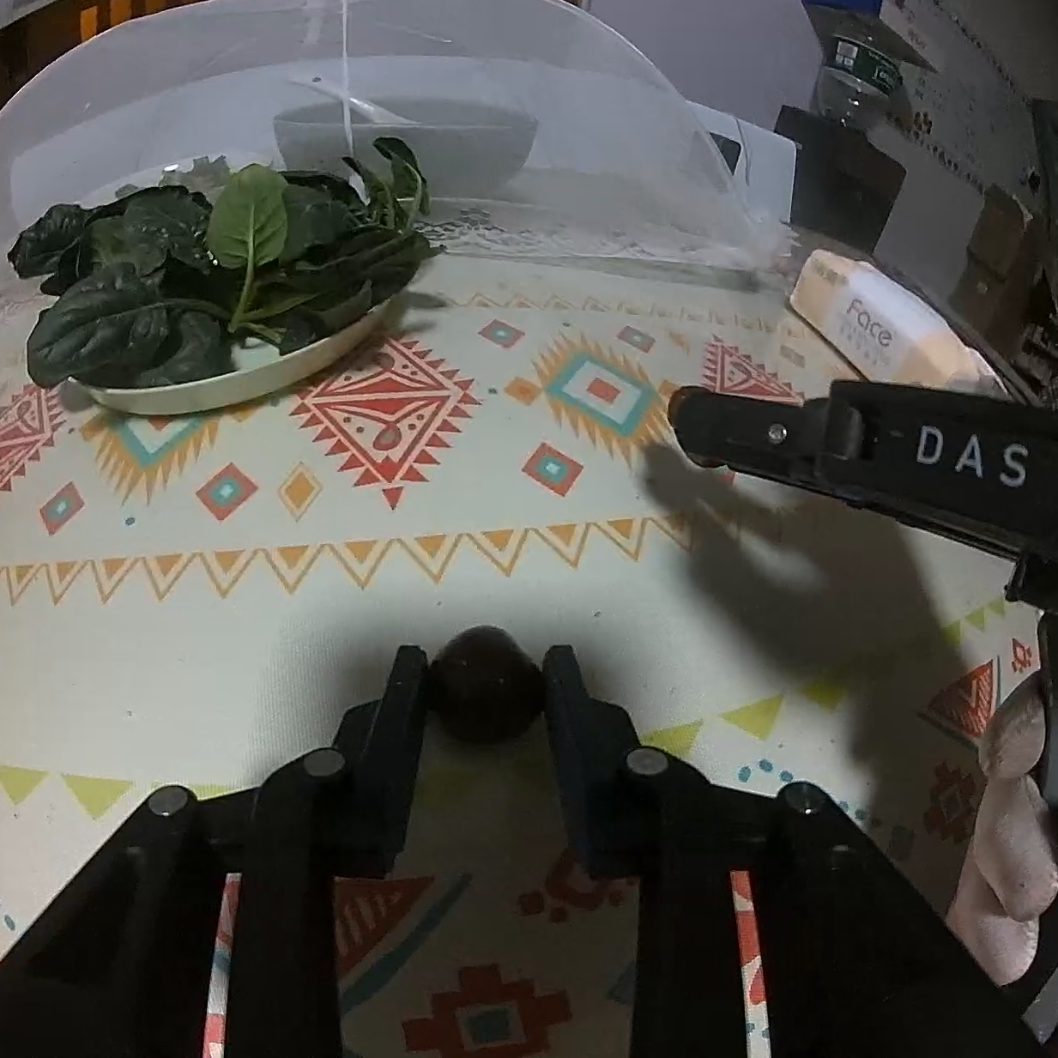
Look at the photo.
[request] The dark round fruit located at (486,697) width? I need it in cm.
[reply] 2.5 centimeters
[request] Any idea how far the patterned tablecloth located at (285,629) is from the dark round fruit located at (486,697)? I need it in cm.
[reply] 6.2 centimeters
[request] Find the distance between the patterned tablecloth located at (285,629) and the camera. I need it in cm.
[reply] 13.5 centimeters
